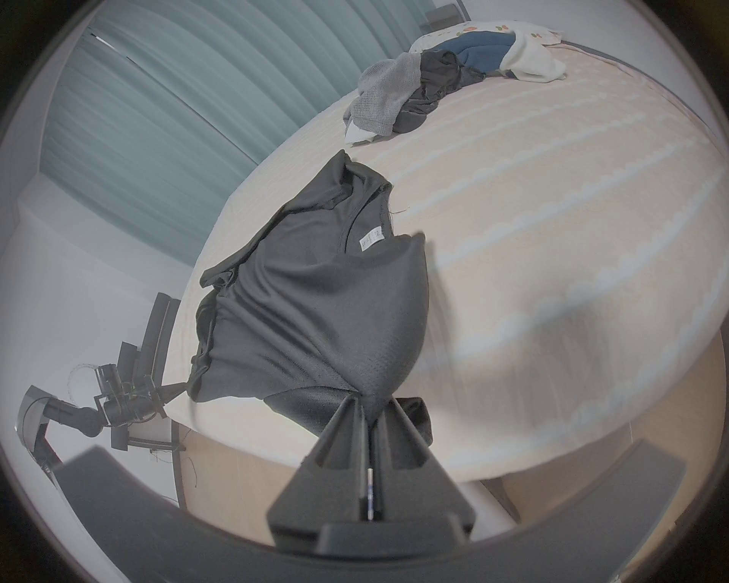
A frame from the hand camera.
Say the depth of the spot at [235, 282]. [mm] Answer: 361 millimetres.
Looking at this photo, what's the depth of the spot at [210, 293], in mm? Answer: 392 millimetres.
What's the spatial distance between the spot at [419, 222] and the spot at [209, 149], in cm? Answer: 179.0 centimetres.
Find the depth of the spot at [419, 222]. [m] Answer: 0.192 metres.
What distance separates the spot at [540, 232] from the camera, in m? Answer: 0.122 metres.
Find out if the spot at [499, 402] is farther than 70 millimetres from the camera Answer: Yes.
